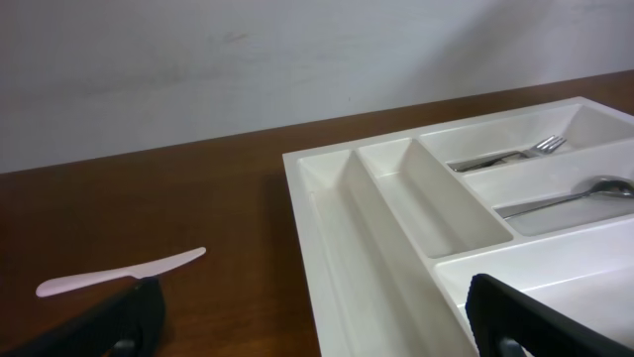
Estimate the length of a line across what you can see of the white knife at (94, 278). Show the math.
True span ≈ 17.0 cm
Opposite edges: (36, 291), (199, 256)
Span in the image = √((199 - 36)² + (291 - 256)²) = 167 px
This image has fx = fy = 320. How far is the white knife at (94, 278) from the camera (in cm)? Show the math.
Distance = focal length × true span / span in the image = 320 × 17.0 / 167 = 32.6 cm
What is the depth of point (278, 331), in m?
0.268
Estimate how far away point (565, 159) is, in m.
0.349
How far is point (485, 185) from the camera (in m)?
0.350
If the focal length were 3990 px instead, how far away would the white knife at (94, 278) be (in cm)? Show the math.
Distance = focal length × true span / span in the image = 3990 × 17.0 / 167 = 406.2 cm
